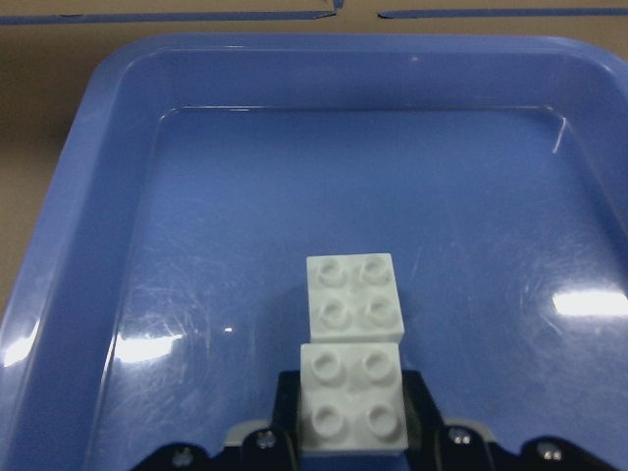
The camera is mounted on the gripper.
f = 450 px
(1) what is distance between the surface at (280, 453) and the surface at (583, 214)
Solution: The direct distance between the surface at (280, 453) and the surface at (583, 214) works out to 179 mm.
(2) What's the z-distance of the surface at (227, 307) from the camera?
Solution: The surface at (227, 307) lies at roughly 179 mm from the camera.
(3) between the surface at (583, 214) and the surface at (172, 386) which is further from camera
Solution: Between the surface at (583, 214) and the surface at (172, 386), the greater distance from the camera belongs to the surface at (583, 214).
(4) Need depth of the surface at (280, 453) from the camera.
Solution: The surface at (280, 453) lies at roughly 105 mm from the camera.
